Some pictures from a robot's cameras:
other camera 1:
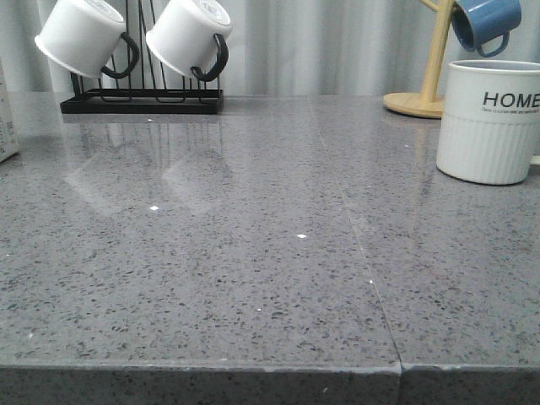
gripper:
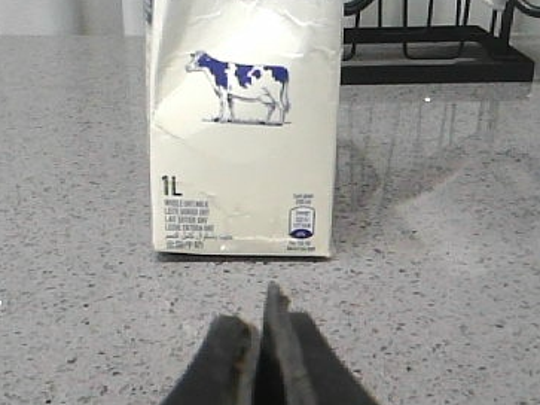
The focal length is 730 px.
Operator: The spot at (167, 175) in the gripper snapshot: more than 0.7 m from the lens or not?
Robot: no
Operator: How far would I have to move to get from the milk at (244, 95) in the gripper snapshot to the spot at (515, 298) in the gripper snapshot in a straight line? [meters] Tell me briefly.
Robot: Estimated: 0.127 m.
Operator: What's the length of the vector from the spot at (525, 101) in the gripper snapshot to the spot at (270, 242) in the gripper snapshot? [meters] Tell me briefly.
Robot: ~0.281 m
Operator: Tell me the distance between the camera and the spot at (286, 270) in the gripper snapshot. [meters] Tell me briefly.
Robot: 0.297 m or so.
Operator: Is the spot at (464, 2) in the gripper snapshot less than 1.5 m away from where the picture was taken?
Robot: yes
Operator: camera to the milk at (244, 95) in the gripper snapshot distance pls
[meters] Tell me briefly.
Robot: Somewhere near 0.270 m.
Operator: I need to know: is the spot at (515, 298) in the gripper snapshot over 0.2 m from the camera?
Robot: yes
